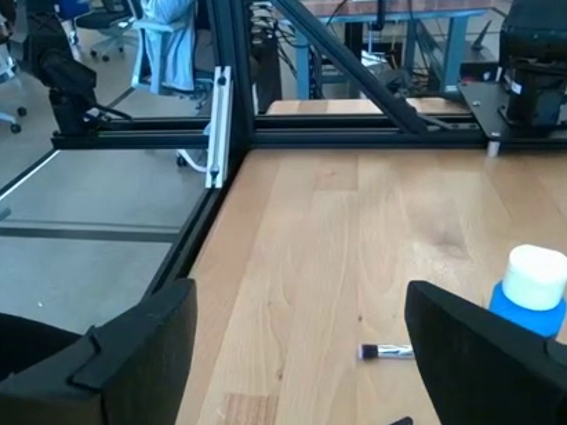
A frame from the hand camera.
**What's the along-axis gap between the gripper tips and the bottle at <529, 301>? [cm] Format: JSON**
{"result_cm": 9.5}

**What's the along-axis gap between the gripper tips and the white cap at <540, 267>? [cm] Format: JSON**
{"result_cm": 9.6}

**In image space from the wrist cam, does the gripper go up or down toward the bottle at <529, 301>? Format: JSON**
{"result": "down"}

**Could you tell me how far to the left or right the bottle at <529, 301> is from the fingers? [cm] Format: JSON Positive means right.**
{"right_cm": 11.8}

**Looking at the gripper, is the white cap at <540, 267> off to its left or its right? Format: JSON**
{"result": "right"}

